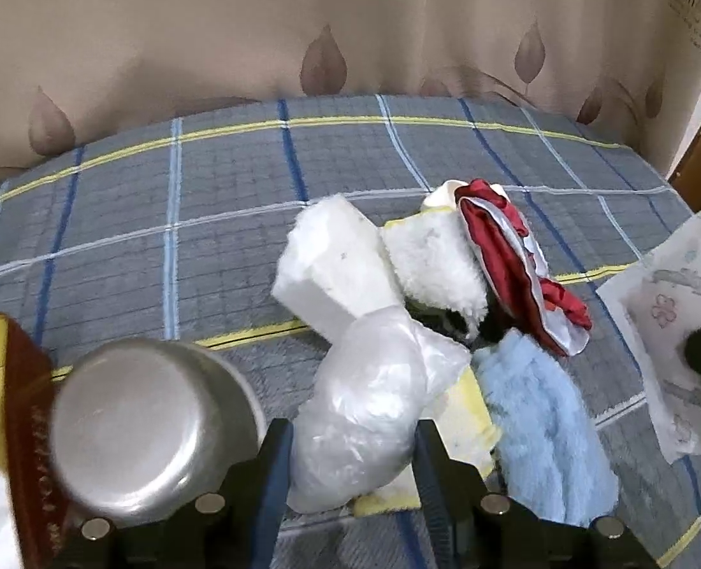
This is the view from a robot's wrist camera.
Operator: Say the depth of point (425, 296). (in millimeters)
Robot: It's about 203 mm away.
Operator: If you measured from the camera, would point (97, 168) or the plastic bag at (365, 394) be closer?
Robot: The plastic bag at (365, 394), by the look of it.
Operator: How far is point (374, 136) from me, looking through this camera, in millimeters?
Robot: Looks like 358 mm.
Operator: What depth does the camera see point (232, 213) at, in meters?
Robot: 0.282 m, roughly.
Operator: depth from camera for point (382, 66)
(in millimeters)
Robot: Maybe 366 mm.
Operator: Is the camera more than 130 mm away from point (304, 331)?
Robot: Yes
